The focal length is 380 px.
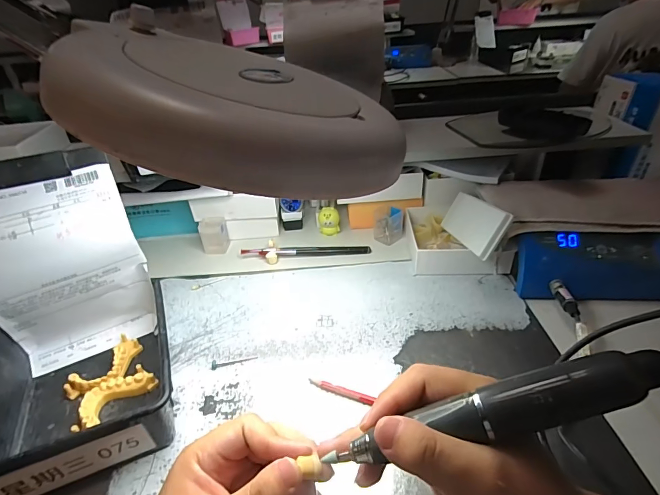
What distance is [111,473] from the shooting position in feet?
1.05

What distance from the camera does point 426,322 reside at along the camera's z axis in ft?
1.44

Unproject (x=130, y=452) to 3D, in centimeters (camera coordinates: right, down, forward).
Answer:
(-16.7, 17.2, 31.7)

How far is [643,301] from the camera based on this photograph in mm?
436

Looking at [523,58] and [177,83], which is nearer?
[177,83]

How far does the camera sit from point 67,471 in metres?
0.30

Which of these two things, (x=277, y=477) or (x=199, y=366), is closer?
(x=277, y=477)

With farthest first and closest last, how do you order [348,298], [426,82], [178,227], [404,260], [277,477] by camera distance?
[426,82] → [178,227] → [404,260] → [348,298] → [277,477]

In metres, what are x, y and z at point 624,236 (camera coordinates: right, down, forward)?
(0.344, -0.013, 0.441)

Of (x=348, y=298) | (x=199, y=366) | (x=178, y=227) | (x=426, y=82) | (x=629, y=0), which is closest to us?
(x=199, y=366)

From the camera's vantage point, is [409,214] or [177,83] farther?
[409,214]

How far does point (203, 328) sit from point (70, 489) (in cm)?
18.7

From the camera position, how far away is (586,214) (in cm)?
46.2

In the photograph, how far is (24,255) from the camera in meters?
0.37

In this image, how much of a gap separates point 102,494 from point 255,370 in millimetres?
158

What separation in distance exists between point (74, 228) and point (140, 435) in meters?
0.21

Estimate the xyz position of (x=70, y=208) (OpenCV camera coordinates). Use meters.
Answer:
(-0.263, -0.039, 0.382)

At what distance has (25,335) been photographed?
0.41 meters

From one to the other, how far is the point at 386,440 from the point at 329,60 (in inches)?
21.16

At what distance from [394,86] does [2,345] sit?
1.64m

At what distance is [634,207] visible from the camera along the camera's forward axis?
472mm

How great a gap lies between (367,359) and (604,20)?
1550 mm

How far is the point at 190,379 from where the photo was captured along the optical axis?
1.291 feet
